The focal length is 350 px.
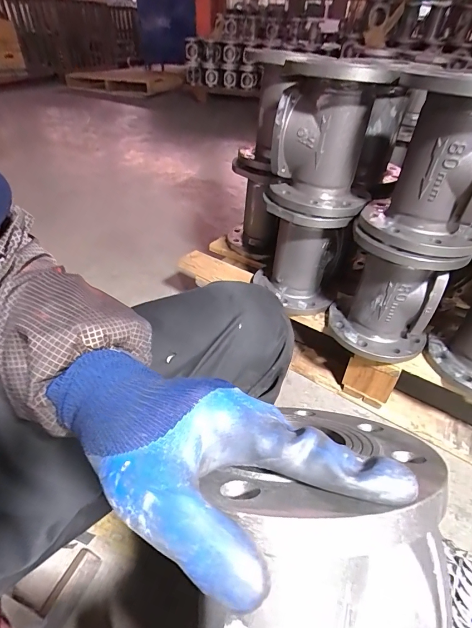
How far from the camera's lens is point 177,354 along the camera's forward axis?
290 mm

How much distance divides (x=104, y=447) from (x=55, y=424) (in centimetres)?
7.3

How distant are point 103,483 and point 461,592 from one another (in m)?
0.422

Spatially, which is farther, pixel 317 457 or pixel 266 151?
pixel 266 151

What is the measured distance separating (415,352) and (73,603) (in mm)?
684

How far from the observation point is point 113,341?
231 mm

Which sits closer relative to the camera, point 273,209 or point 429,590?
point 429,590

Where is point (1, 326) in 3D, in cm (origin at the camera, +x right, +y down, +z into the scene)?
(-17.2, 0.9, 25.8)

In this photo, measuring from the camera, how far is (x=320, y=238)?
0.700 metres

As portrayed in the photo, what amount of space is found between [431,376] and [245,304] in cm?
51.8

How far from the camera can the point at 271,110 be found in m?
0.751

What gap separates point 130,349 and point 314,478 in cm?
15.0

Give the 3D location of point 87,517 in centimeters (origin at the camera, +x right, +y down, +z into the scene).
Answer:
(-14.6, 20.0, 34.5)

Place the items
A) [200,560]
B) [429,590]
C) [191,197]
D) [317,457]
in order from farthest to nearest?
[191,197], [429,590], [317,457], [200,560]

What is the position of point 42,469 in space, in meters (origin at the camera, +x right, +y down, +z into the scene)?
(-0.159, 0.128, 0.289)

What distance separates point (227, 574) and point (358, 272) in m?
0.888

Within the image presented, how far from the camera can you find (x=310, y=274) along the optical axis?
29.27 inches

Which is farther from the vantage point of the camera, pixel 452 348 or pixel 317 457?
pixel 452 348

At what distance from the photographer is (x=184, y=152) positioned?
2.035 meters

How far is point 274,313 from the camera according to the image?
310 mm

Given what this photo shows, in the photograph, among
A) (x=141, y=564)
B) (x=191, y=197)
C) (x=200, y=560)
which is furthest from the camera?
(x=191, y=197)

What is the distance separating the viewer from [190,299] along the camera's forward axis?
31.4 centimetres

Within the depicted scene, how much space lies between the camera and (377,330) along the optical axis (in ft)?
2.199
